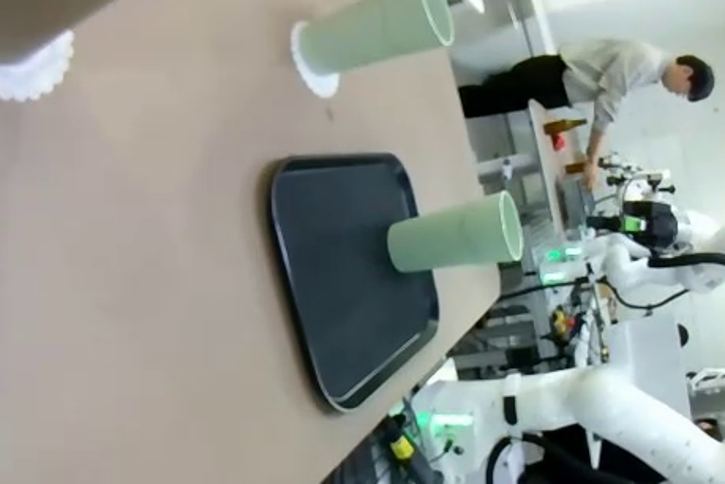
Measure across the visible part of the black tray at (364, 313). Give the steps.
Real span ≈ 26.1 cm
Edge pixels: (329, 157), (382, 382)
Apparent span = √((382 − 329)² + (382 − 157)²) = 231 px
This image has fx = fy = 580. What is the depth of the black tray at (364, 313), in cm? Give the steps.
Depth = focal length × real span / apparent span = 580 × 26.1 / 231 = 65.5 cm
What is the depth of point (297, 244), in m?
0.549
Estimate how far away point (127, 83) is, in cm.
36.1
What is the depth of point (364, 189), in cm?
69.8
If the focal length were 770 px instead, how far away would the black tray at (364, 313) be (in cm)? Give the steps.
Depth = focal length × real span / apparent span = 770 × 26.1 / 231 = 87.0 cm
